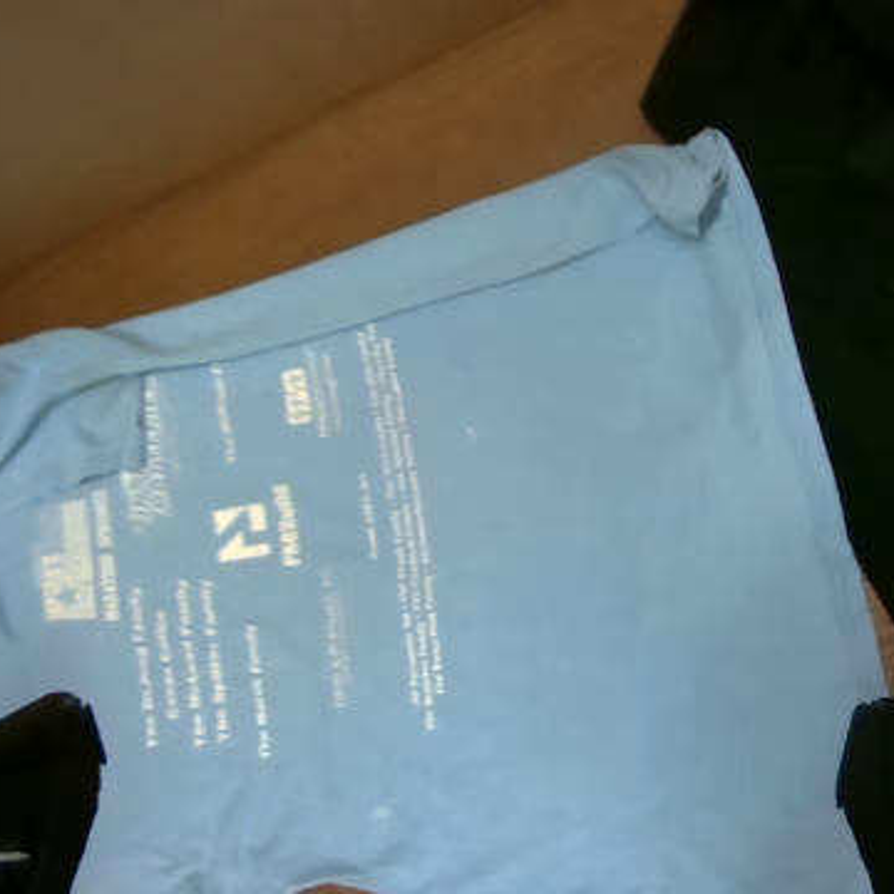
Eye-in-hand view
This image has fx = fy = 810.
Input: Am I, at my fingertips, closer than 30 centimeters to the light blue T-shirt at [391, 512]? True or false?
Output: false
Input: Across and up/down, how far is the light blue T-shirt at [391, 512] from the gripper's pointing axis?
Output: left: 5.4 centimeters, down: 18.9 centimeters
